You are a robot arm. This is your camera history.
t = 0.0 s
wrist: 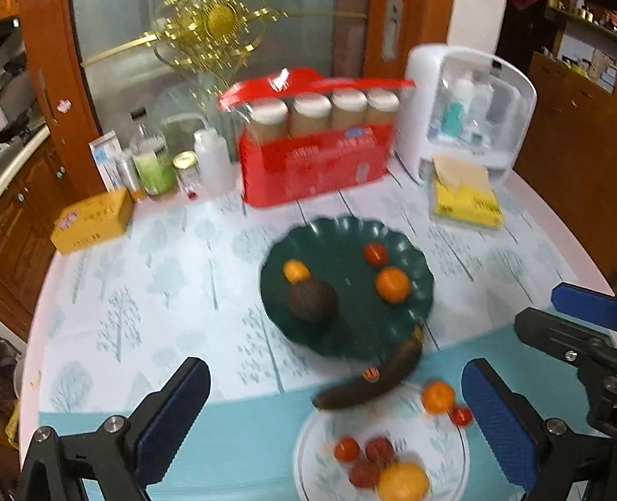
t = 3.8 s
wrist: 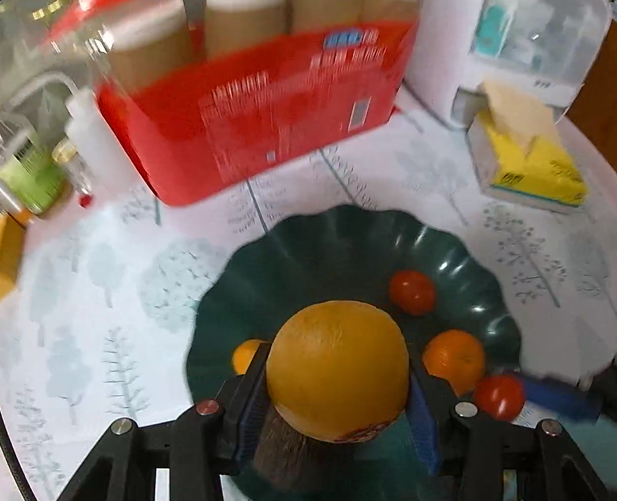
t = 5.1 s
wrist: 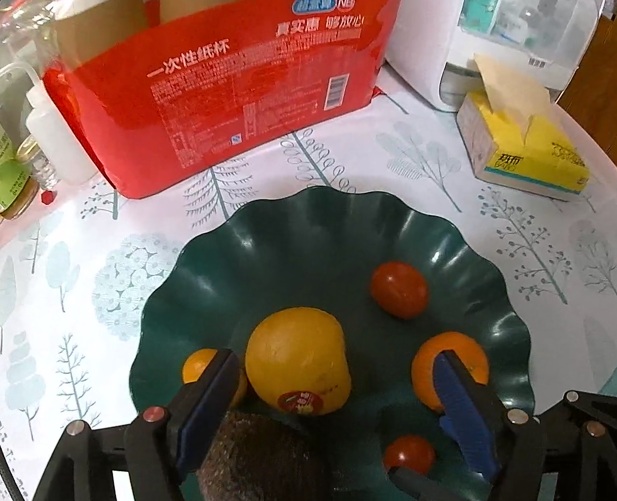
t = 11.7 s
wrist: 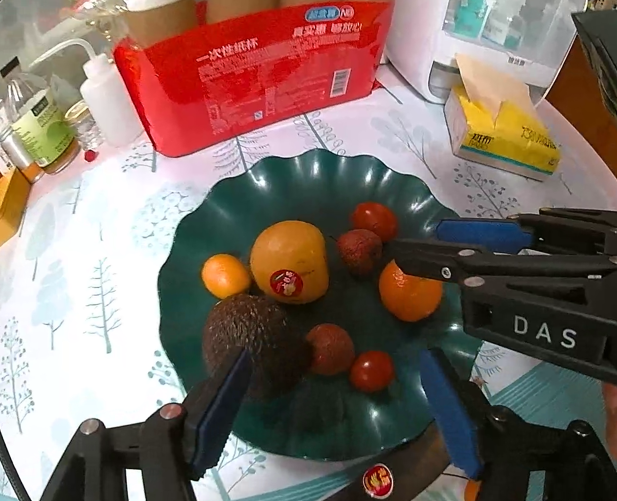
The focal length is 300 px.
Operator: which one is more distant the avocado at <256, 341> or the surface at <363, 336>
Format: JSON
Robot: {"result": "surface at <363, 336>"}
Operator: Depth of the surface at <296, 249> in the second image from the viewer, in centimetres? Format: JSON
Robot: {"result_cm": 23.3}
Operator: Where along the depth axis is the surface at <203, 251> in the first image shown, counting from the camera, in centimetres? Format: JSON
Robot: {"result_cm": 47.3}
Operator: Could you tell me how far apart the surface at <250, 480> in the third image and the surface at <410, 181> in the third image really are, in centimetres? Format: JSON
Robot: {"result_cm": 24.0}
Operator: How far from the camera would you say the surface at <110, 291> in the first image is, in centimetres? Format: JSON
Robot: {"result_cm": 41.8}
